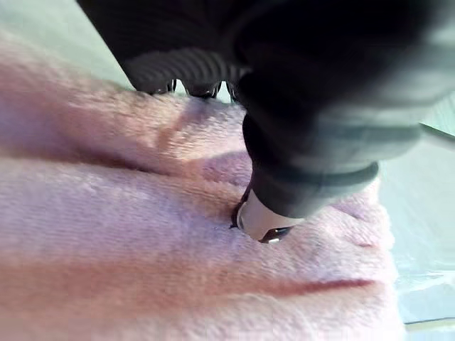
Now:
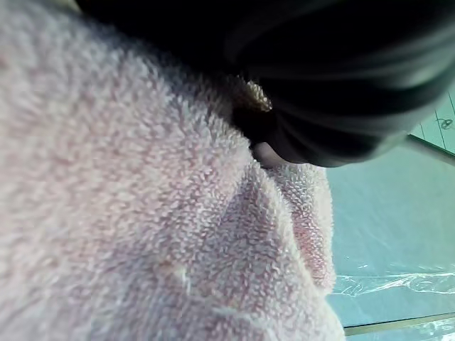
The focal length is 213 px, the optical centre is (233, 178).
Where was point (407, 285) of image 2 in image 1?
[449, 283]
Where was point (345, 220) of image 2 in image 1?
hidden
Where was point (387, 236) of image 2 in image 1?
[427, 235]
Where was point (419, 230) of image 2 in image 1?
out of view
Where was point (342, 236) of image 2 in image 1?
hidden
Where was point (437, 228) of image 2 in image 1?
out of view
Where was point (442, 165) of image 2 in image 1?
out of view
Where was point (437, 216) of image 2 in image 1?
out of view
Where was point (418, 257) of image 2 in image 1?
out of view
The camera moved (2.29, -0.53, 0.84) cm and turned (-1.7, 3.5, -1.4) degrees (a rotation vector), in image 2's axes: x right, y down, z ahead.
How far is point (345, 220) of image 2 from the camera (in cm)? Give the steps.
Same point in image 1: hidden, so can't triangulate
Depth by eye ≈ 20.7 cm
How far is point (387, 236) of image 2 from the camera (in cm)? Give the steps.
Same point in image 1: (427, 235)
Lens distortion: small
Without the rotation = (427, 235) rotated by (1.7, -3.5, 1.4) degrees = (402, 230)
Shift in x = 402 - 387 = 15 px
Pixels from centre = 402 - 233 = 169 px
Depth = (focal length × move right - pixels from centre × move ahead) / shift = (213 × 2.29 - 169 × 0.84) / 15 = (487.77 - 141.96) / 15 = 345.81 / 15 = 23.1 cm
